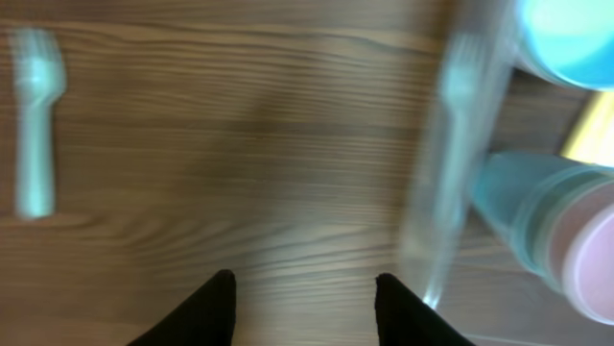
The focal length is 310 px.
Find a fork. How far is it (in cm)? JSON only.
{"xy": [36, 58], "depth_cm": 24.0}
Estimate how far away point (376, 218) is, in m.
0.279
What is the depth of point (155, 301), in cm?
30.7
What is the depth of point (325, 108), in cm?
25.0
